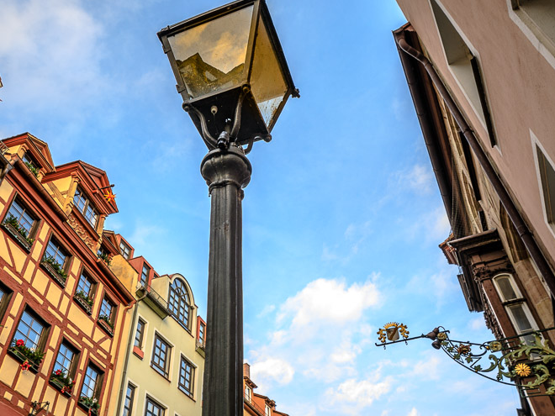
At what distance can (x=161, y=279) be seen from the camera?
20.9 metres

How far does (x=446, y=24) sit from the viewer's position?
8.15 m

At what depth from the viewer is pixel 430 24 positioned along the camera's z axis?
885 centimetres

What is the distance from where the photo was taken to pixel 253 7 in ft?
9.52

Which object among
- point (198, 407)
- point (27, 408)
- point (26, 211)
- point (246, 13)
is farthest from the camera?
point (198, 407)

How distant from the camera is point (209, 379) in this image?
1.96 m

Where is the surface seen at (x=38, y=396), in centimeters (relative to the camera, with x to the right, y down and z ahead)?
(-621, 488, 1227)

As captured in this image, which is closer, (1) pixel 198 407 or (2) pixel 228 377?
(2) pixel 228 377

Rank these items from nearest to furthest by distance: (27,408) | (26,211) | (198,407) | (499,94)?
(499,94), (27,408), (26,211), (198,407)

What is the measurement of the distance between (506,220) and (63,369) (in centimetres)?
1190

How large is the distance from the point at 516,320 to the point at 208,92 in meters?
10.8

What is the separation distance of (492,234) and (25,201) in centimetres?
1234

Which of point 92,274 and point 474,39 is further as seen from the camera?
point 92,274

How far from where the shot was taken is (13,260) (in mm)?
12969

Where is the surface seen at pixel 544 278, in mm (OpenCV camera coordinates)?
(3818, 1069, 7846)

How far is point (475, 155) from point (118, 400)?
12.5m

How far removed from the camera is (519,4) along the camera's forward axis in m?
4.37

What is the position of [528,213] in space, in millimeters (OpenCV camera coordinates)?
(3424, 128, 7567)

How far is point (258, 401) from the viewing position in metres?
26.3

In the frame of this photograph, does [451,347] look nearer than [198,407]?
Yes

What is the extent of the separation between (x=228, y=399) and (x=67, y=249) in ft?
49.9

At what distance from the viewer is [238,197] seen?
2.62m

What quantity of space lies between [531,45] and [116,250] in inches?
667
